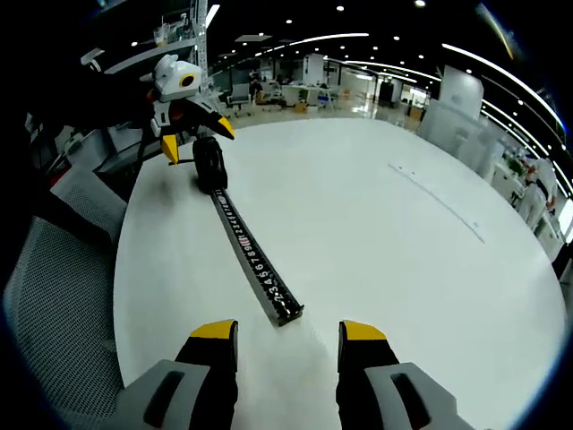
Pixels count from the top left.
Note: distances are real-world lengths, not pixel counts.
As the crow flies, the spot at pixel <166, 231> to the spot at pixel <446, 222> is 46.6cm.
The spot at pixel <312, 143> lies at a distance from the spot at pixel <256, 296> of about 40.7cm.
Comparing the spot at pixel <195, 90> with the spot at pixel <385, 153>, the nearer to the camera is the spot at pixel <195, 90>.
